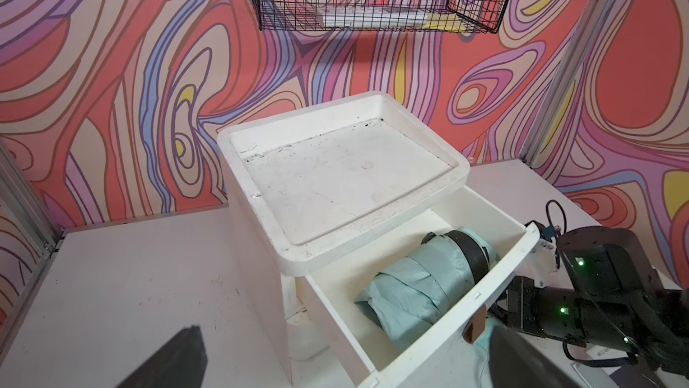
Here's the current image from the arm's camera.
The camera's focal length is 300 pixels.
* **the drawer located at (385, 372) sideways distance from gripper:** right by 1.2 inches
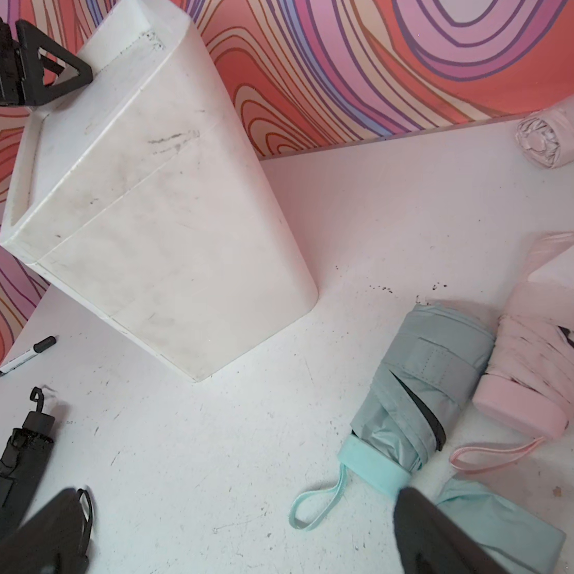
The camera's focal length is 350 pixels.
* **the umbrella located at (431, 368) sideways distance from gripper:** right by 6.1 inches
